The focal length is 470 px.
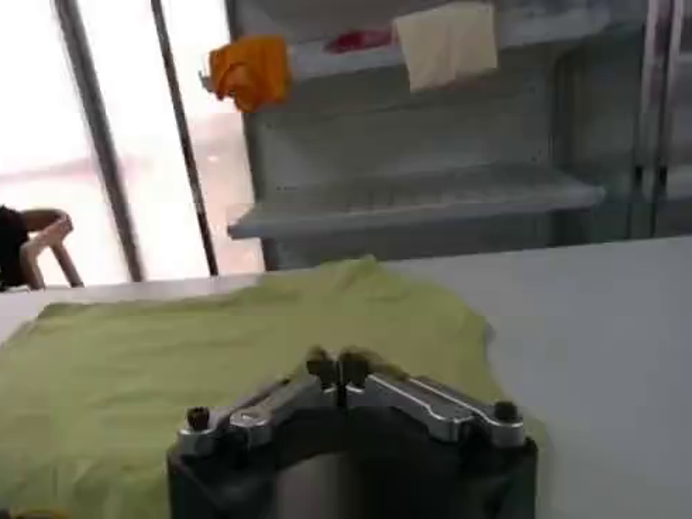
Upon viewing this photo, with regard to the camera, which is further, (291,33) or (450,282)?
(291,33)

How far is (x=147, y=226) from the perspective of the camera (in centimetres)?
189.6

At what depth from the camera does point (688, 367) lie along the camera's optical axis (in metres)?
0.334

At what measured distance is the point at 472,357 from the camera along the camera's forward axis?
1.226 ft

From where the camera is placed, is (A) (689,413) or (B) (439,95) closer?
(A) (689,413)

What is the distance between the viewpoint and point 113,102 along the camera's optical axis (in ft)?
5.729

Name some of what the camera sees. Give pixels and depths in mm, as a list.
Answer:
- bare counter (658, 339): 371 mm
- T-shirt (193, 367): 412 mm

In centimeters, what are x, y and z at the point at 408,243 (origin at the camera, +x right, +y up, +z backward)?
(19.9, 5.2, -152.4)

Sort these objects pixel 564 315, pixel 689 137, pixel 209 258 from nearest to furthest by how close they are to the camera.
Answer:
pixel 564 315, pixel 209 258, pixel 689 137

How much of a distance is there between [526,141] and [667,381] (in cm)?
121.1

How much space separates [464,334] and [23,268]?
4.801ft

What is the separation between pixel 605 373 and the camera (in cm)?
34.0

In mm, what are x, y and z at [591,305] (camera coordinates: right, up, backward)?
(226, -42, -437)

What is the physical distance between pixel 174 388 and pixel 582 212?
121.8 centimetres

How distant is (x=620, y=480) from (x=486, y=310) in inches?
8.39

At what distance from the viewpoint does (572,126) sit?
4.370ft

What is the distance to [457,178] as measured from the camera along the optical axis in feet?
4.385

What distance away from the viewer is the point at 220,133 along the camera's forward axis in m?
1.698
